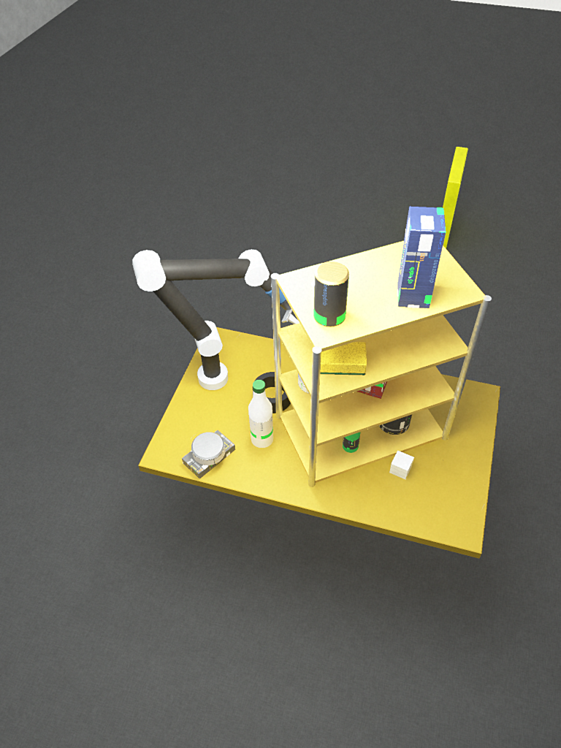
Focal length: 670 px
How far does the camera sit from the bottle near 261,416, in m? 1.68 m
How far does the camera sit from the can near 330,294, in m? 1.28 m
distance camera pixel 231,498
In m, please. 2.42 m
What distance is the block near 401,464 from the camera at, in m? 1.69 m
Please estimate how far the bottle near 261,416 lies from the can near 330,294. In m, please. 0.50 m
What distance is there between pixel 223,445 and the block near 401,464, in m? 0.45 m
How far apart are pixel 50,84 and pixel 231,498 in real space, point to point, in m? 3.33 m
